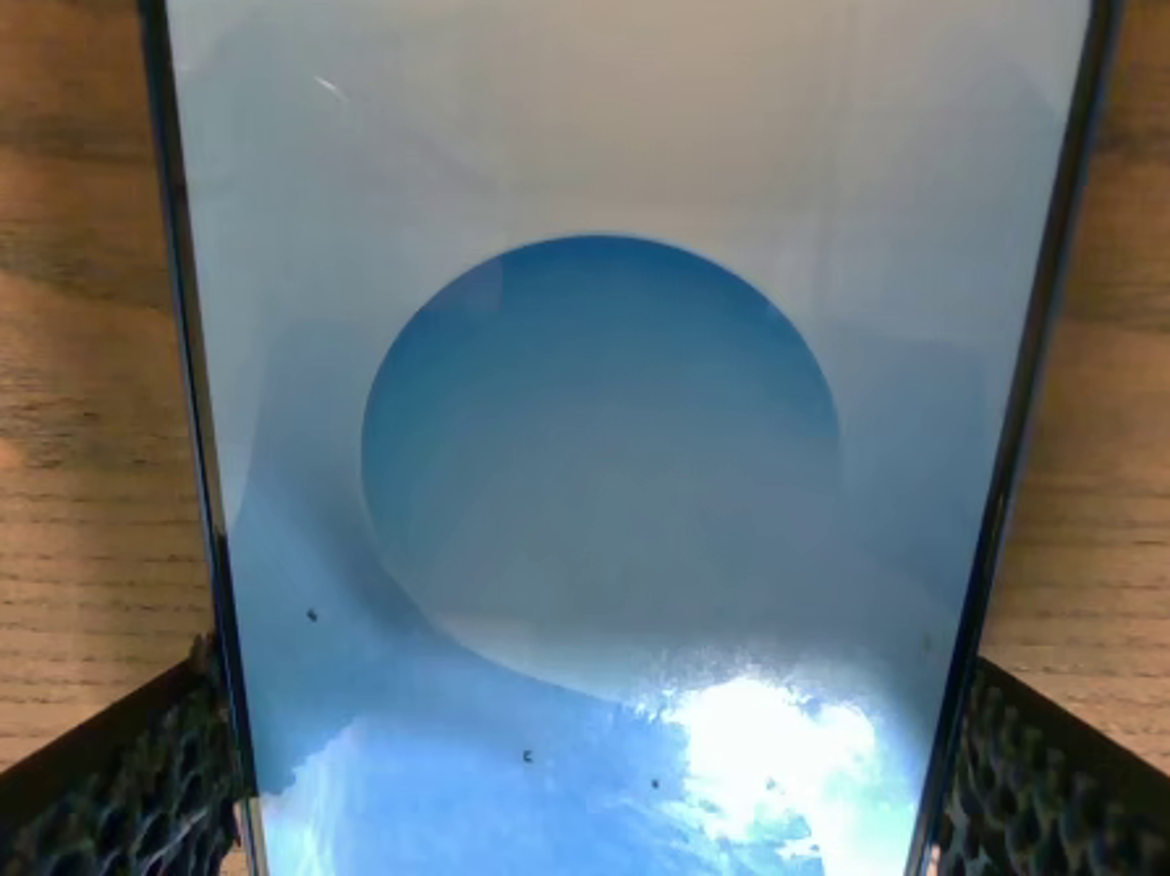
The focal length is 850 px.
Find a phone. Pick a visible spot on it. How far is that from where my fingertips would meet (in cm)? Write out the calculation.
Where the fingertips would meet: at (584, 708), depth: about 9.5 cm
Phone: at (619, 192), depth: about 7.0 cm
Ahead = object depth - fingertip depth = 7.0 - 9.5 = -2.5 cm
Right of the fingertips: about 0.3 cm
Down from the fingertips: about -5.1 cm
Total distance = sqrt(ahead^2 + right^2 + down^2) = sqrt((-2.5)^2 + 0.3^2 + (-5.1)^2) = 5.7 cm
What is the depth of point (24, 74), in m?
0.074
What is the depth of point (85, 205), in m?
0.078
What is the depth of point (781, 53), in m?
0.067
